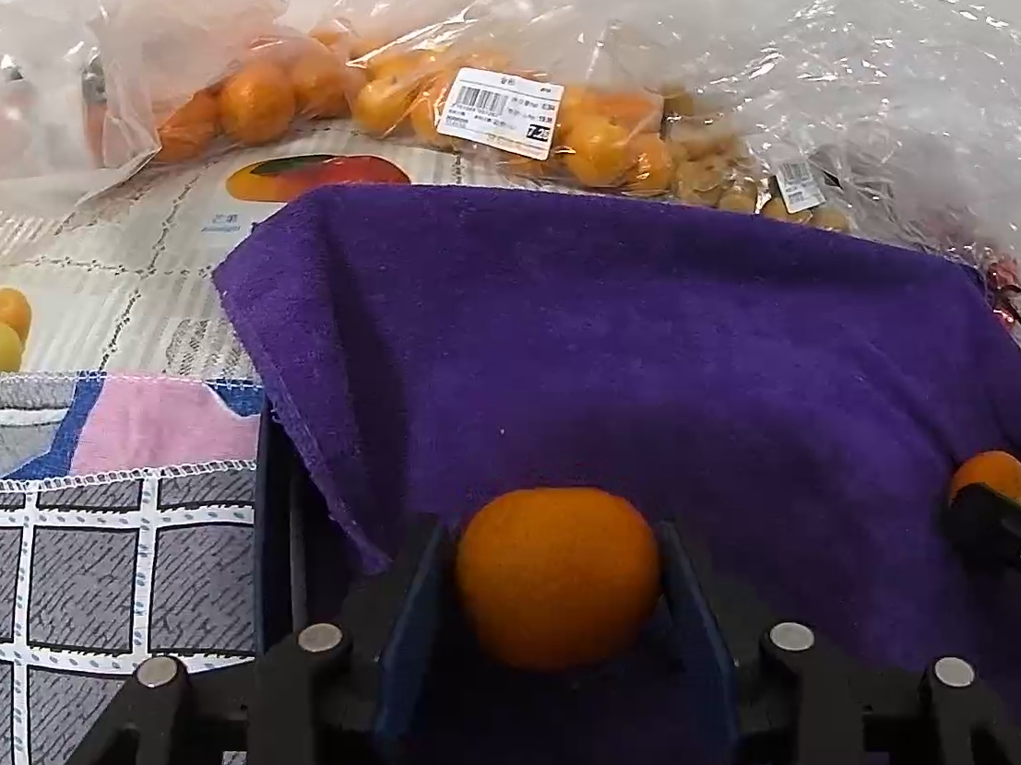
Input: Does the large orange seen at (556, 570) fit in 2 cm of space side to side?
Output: nope
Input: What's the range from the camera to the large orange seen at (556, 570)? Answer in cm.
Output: The distance from the camera to the large orange seen at (556, 570) is 9.5 cm.
